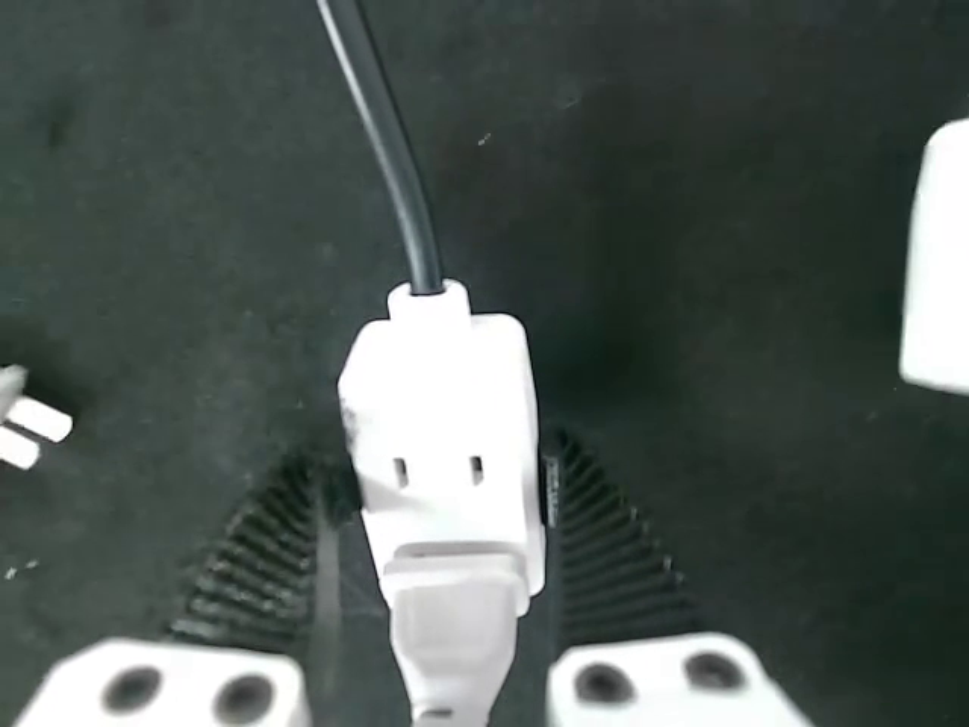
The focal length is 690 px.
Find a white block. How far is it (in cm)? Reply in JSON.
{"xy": [939, 258], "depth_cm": 14.1}
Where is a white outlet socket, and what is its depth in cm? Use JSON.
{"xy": [441, 432], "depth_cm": 11.5}
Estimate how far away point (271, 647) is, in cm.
8.3
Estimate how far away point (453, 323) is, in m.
0.11
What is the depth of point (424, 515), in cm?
12.1
